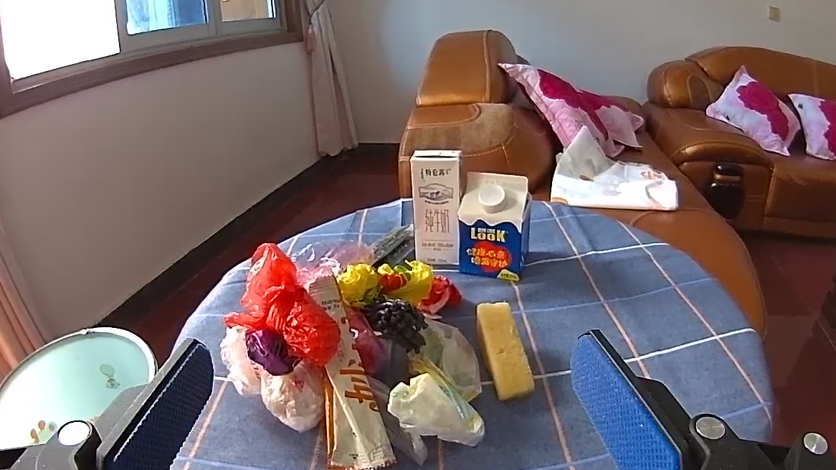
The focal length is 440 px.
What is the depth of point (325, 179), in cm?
275.5
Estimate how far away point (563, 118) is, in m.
1.407
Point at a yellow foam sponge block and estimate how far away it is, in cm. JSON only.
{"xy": [502, 350], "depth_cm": 33.7}
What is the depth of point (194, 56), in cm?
165.1
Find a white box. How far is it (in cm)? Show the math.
Pixel: (434, 172)
Edge pixels: (413, 208), (458, 208)
Span in pixels = 458 - 413 = 45 px
Actual span ≈ 5.1 cm
Distance = focal length * actual span / span in pixels = 440 * 5.1 / 45 = 49.9 cm
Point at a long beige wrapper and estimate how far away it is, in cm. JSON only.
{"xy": [358, 444], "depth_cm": 26.9}
